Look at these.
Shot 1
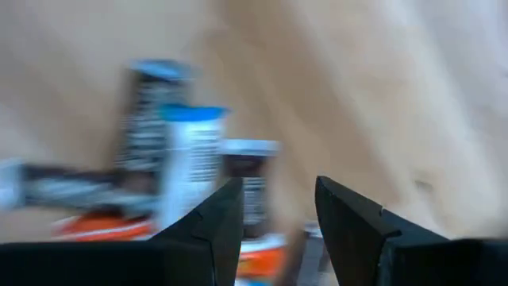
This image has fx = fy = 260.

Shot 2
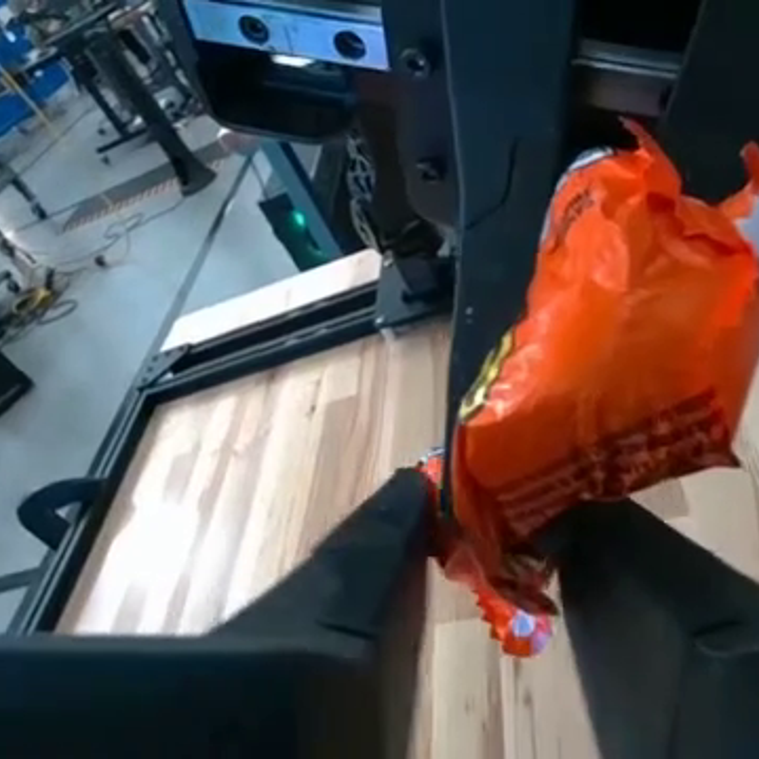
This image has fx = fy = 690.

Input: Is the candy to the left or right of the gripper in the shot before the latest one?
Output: left
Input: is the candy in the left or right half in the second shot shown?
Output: right
